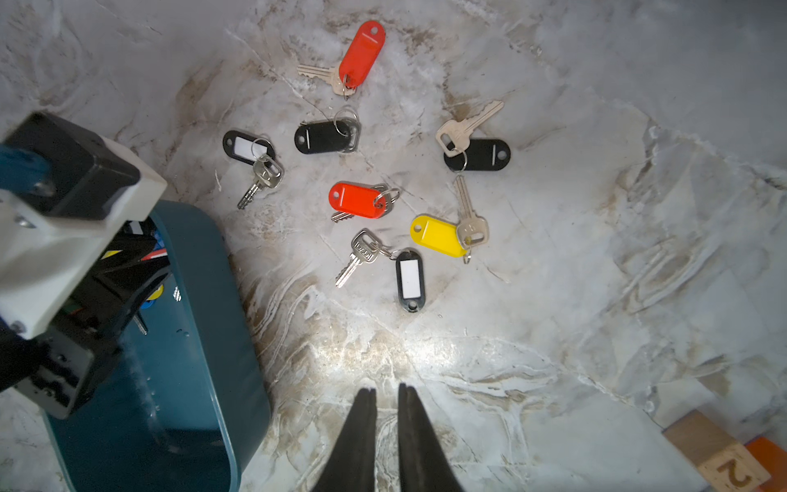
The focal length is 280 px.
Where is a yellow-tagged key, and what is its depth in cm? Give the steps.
Location: (433, 233)
Edge pixels: (411, 225), (460, 243)
Span in pixels = sqrt((460 - 411)**2 + (243 - 225)**2) = 52 px
Actual span ~ 4.1 cm
Depth = focal length * actual span / span in pixels = 280 * 4.1 / 52 = 22.1 cm
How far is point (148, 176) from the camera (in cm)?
13.7
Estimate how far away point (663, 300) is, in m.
0.20
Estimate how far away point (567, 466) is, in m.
0.23
